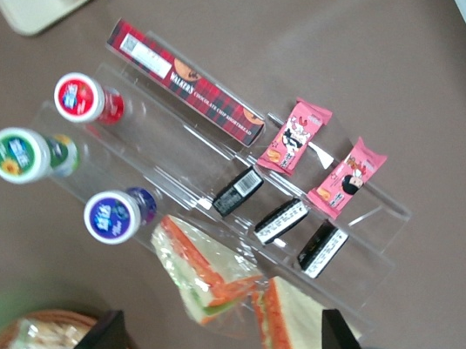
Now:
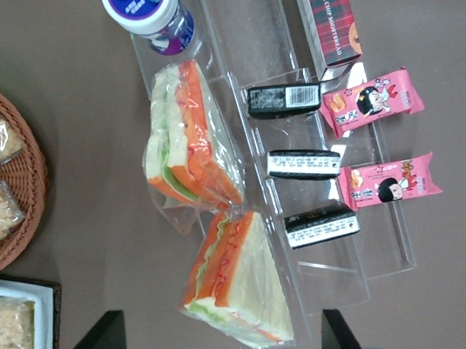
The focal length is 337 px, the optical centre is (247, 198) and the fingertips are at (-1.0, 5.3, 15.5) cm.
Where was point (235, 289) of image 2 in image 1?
[296, 345]
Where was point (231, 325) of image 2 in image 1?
out of view
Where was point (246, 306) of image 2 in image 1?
out of view
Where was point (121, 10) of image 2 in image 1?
[111, 236]
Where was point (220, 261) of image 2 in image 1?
[275, 330]
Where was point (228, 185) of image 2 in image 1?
[246, 279]
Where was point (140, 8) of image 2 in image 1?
[121, 227]
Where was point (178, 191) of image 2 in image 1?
[221, 311]
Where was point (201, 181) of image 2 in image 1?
[229, 295]
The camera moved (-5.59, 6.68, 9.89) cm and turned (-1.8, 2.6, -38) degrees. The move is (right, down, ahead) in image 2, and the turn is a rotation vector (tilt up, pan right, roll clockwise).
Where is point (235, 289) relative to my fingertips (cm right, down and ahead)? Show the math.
Same point in image 1: (296, 345)
Lens distortion: small
With the camera's turn undone = (296, 345) rotated by (1.8, -2.6, 38) degrees = (185, 328)
Shift in x = 185 - 235 = -50 px
Pixels from centre = 185 - 247 = -62 px
Depth = (focal length · move right - pixels from centre · move ahead) / shift = (337 · (-5.59) - (-62) · 9.89) / (-50) = (-1883.83 - (-613.18)) / (-50) = -1270.65 / (-50) = 25.4 cm
Right of the camera = (x - centre x) · depth / focal length = (235 - 247) · 25.4 / 337 = -0.9 cm
Down from the camera = (y - centre y) · depth / focal length = (289 - 198) · 25.4 / 337 = 6.9 cm
From the fingertips = (right, down, depth) - fingertips = (-0.9, 6.9, 25.4) - (-1.0, 5.3, 15.5) = (0.1, 1.6, 9.9) cm
Between the fingers? no
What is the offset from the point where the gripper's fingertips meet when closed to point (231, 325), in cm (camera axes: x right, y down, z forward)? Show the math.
Same point in image 1: out of view, so can't triangulate
Estimated depth ≈ 27.1 cm
Right of the camera ≈ -1.3 cm
Down from the camera ≈ 10.4 cm
From the fingertips = (right, down, depth) - fingertips = (-1.3, 10.4, 27.1) - (-1.0, 5.3, 15.5) = (-0.3, 5.1, 11.6) cm
Between the fingers? no
